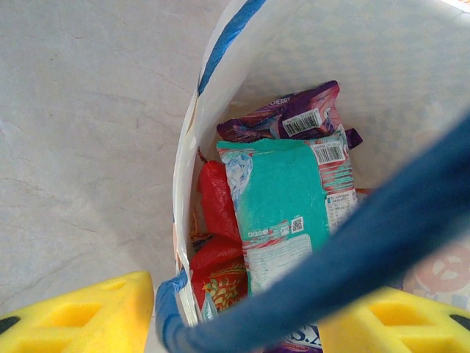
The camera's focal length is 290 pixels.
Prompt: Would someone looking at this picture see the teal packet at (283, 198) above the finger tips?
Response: yes

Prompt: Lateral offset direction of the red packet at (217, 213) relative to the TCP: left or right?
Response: left

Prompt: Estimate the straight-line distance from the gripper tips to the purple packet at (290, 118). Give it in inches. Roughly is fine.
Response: 8

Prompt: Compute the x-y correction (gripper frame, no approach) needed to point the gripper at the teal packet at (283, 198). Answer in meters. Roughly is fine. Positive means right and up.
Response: 0.04, -0.04

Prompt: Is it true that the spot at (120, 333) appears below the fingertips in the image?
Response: yes

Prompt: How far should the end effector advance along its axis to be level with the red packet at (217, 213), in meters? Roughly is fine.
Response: 0.13

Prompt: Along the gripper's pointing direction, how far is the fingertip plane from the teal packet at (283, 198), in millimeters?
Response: 130

